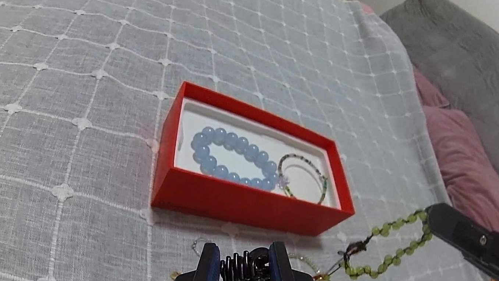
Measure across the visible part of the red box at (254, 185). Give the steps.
True size ≈ 11.0 cm
Opposite edges: (247, 225), (269, 112)
Size in pixels = √((269 − 247)² + (225 − 112)²) = 115 px
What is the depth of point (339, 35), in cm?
71.0
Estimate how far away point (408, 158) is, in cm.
58.6
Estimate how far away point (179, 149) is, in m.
0.203
